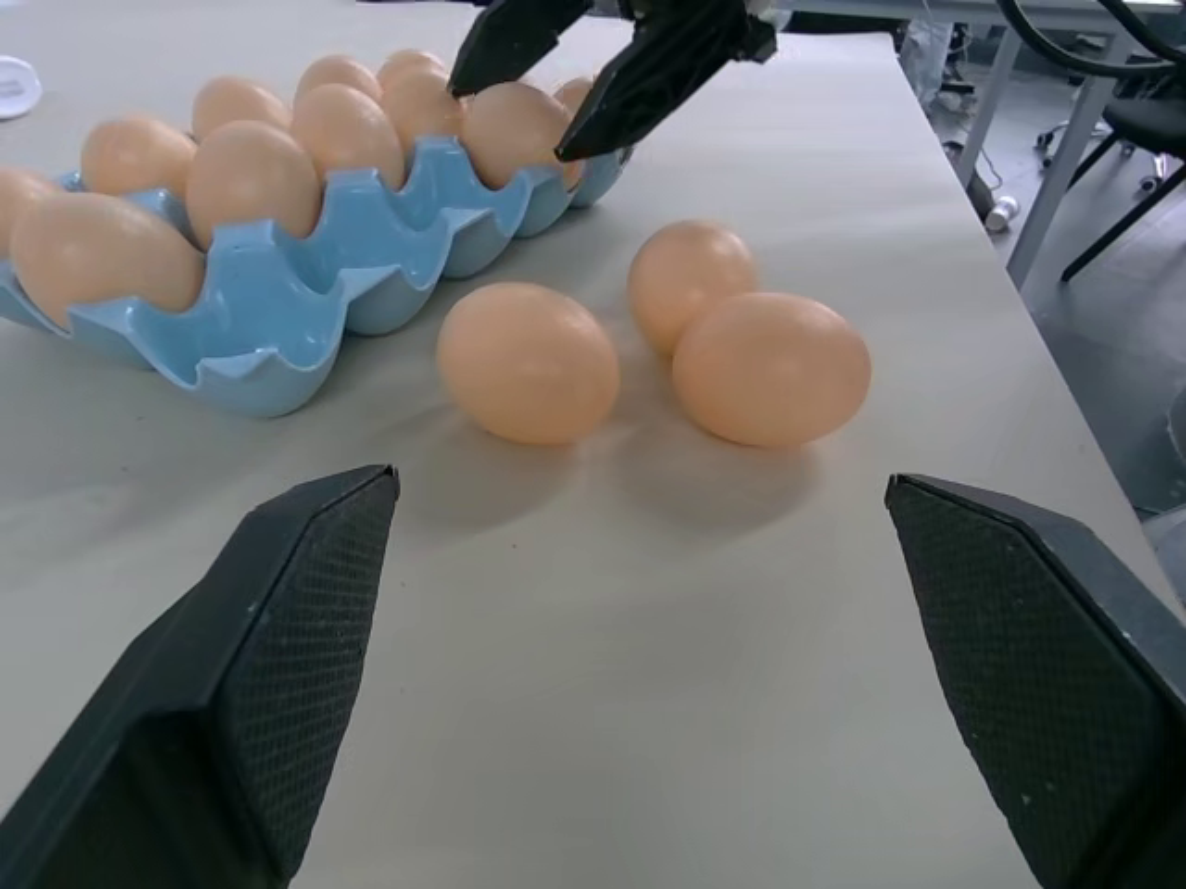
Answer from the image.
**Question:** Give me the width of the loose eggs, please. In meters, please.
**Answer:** The loose eggs: about 0.047 m.

